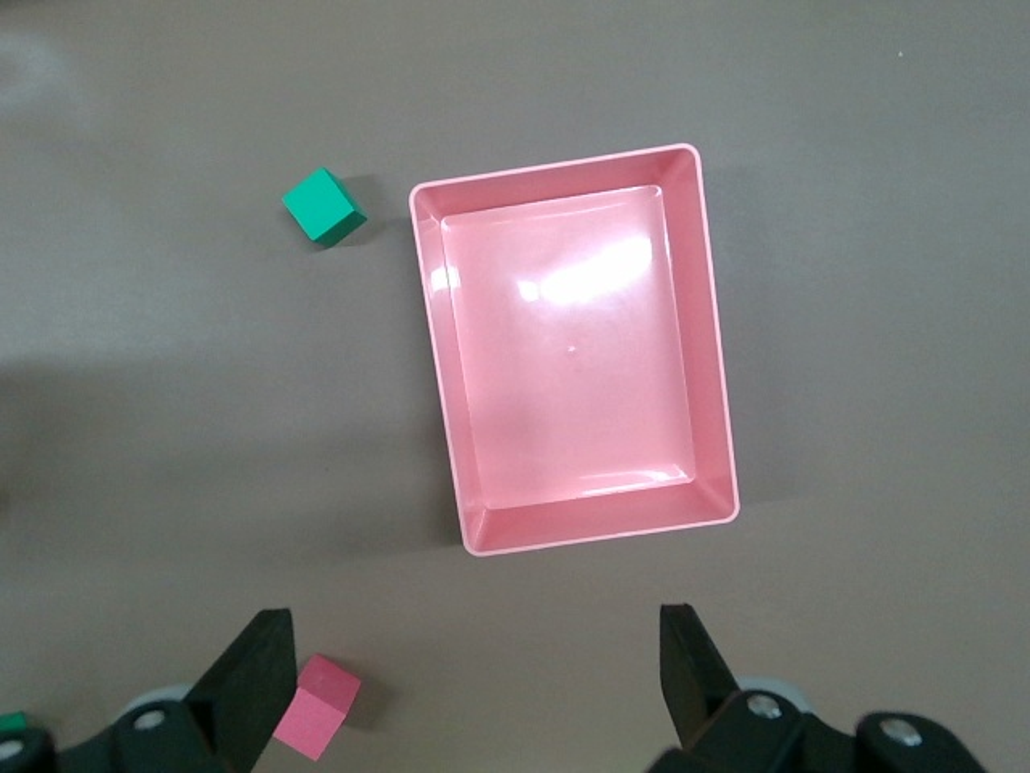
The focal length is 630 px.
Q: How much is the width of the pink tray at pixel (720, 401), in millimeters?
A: 242 millimeters
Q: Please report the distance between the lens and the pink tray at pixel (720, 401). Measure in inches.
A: 20.7 inches
